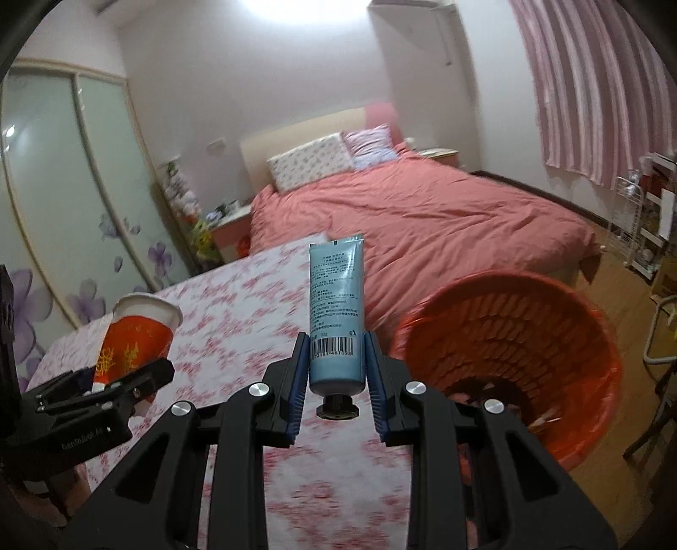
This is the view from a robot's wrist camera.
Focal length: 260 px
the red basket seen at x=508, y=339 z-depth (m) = 0.34
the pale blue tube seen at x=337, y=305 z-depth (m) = 0.13
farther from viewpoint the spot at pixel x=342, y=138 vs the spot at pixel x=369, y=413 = spot at pixel x=342, y=138
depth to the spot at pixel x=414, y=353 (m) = 0.29
